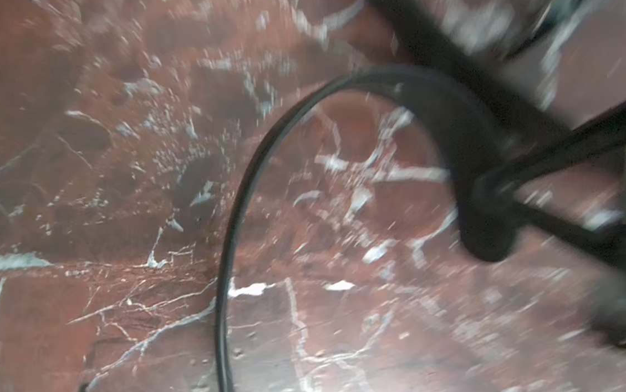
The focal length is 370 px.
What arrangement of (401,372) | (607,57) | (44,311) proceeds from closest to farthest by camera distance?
(44,311) < (401,372) < (607,57)

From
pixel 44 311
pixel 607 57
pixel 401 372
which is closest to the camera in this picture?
pixel 44 311

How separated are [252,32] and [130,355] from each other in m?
0.185

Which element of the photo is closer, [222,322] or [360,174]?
[222,322]

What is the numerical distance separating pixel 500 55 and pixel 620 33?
0.322 feet

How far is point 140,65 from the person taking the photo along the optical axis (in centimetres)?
19.8

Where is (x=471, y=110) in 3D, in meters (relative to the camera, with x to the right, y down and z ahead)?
(0.091, -0.048, 0.244)

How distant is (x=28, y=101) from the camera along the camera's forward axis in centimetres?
17.7

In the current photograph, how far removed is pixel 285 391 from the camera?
207 mm

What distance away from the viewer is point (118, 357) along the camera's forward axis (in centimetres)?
18.0

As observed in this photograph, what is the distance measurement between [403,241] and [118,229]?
0.545 ft

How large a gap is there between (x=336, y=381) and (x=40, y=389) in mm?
159

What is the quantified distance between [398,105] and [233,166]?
110 mm

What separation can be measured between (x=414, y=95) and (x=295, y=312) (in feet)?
0.467

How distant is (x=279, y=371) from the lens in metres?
0.207

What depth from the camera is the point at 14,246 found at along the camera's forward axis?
168 mm

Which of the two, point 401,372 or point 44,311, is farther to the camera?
point 401,372

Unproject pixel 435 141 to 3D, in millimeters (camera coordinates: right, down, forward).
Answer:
(73, -32, 252)

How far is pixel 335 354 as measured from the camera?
0.219 metres

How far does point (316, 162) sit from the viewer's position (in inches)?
8.89

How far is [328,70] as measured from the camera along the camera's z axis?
0.234 meters

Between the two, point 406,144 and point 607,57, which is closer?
point 406,144

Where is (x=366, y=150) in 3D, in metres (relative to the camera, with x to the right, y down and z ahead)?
(0.030, -0.026, 0.237)
